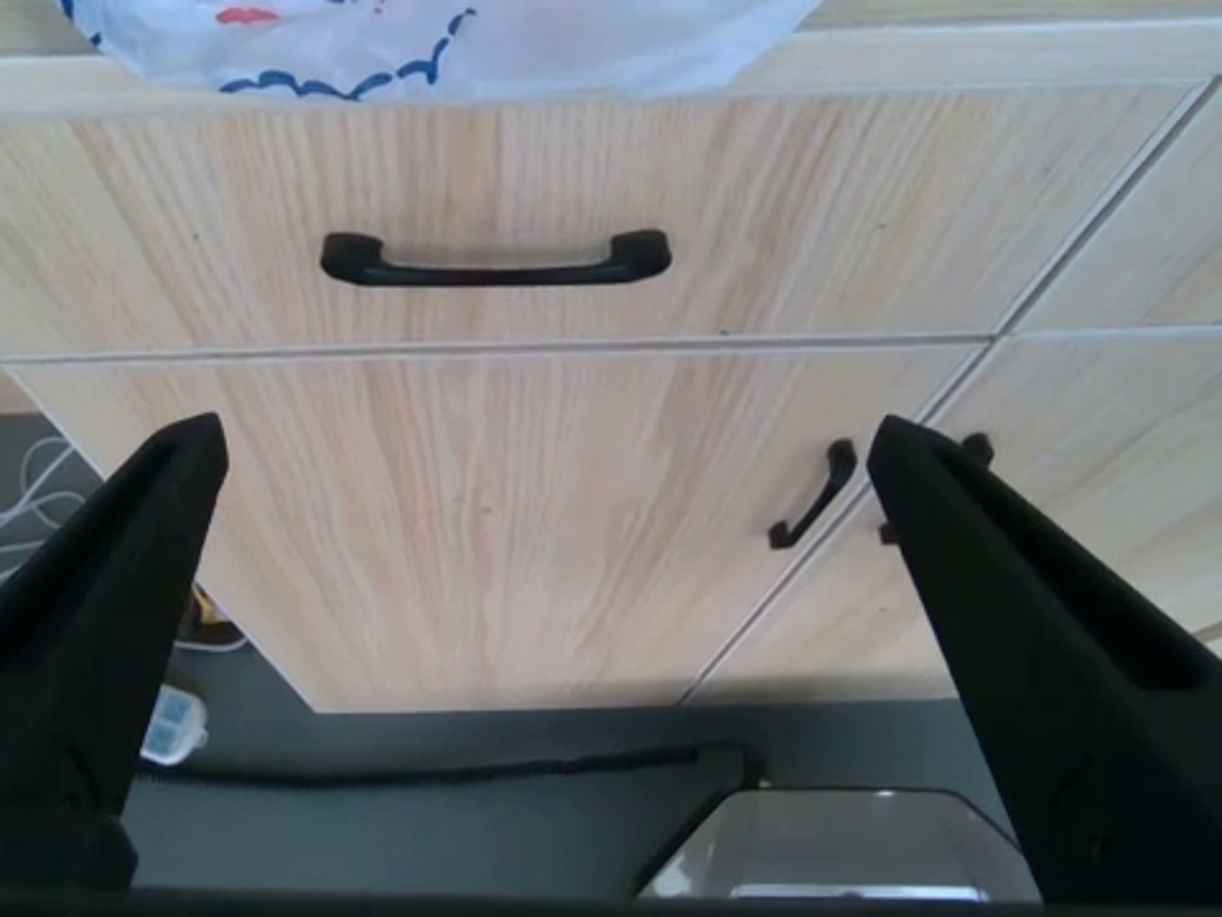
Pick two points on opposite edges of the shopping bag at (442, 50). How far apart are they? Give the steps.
Actual size ≈ 16.7 cm
Edges: (100, 50), (765, 50)
Size in pixels = 765 − 100 = 665 px
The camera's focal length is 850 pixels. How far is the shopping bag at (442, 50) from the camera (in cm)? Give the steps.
Depth = focal length × actual size / size in pixels = 850 × 16.7 / 665 = 21.3 cm
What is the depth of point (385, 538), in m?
0.554
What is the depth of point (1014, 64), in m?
0.252
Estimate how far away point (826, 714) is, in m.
1.025
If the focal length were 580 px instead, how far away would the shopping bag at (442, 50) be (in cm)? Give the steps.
Depth = focal length × actual size / size in pixels = 580 × 16.7 / 665 = 14.6 cm
